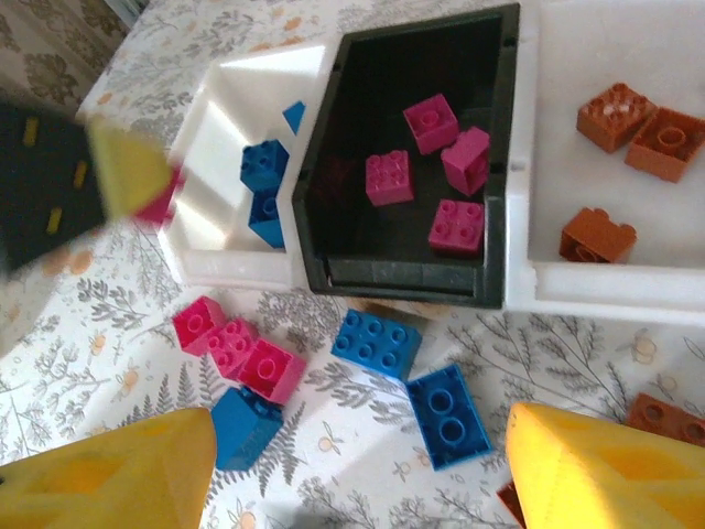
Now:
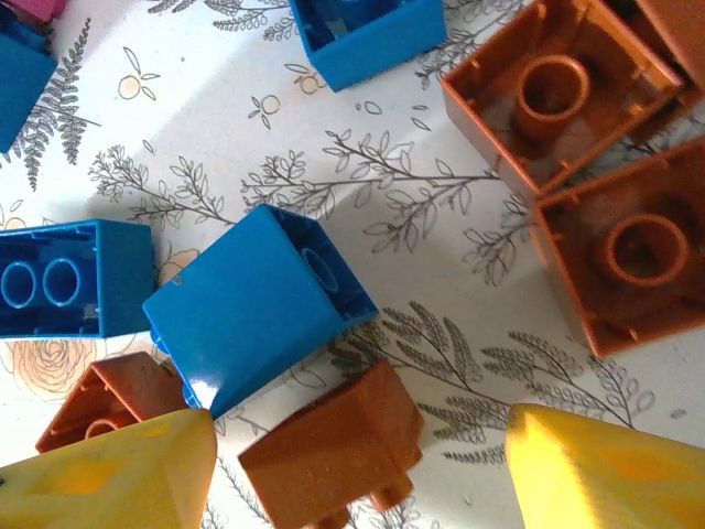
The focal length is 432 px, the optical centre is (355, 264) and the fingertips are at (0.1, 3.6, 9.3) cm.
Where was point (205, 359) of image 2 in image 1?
out of view
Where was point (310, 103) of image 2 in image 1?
[426, 470]
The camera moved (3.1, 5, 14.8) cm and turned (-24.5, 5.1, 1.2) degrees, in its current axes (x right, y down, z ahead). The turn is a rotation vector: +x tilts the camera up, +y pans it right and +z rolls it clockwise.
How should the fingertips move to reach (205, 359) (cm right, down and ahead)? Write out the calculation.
Match in image 1: out of view, so can't triangulate
Depth: about 9.2 cm
Right of the camera = (x - centre x) * depth / focal length = (205 - 355) * 9.2 / 432 = -3.2 cm
Down from the camera = (y - centre y) * depth / focal length = (359 - 264) * 9.2 / 432 = 2.0 cm
Offset = (right, down, depth) - fingertips = (-3.2, 2.0, 9.2) - (0.1, 3.6, 9.3) = (-3.3, -1.6, -0.1) cm
Would closing now pinch that exact spot? maybe
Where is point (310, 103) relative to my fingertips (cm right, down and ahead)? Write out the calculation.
Match in image 1: (426, 470)
Lens distortion: small
Corrected for the turn = (426, 470) rotated by (24.5, -5.1, -1.2) degrees = (384, 270)
Parallax in y = 270 - 103 = 167 px
Pixels from centre = 270 - 264 = 6 px
Depth = (focal length * move down - pixels from centre * move ahead) / parallax = (432 * 5 - 6 * 14.8) / 167 = (2160 - 88.8) / 167 = 2071.2 / 167 = 12.4 cm
Right of the camera = (x - centre x) * depth / focal length = (310 - 355) * 12.4 / 432 = -1.3 cm
Down from the camera = (y - centre y) * depth / focal length = (103 - 264) * 12.4 / 432 = -4.6 cm
Offset = (right, down, depth) - fingertips = (-1.3, -4.6, 12.4) - (0.1, 3.6, 9.3) = (-1.4, -8.2, 3.1) cm
Would closing now pinch that exact spot? no
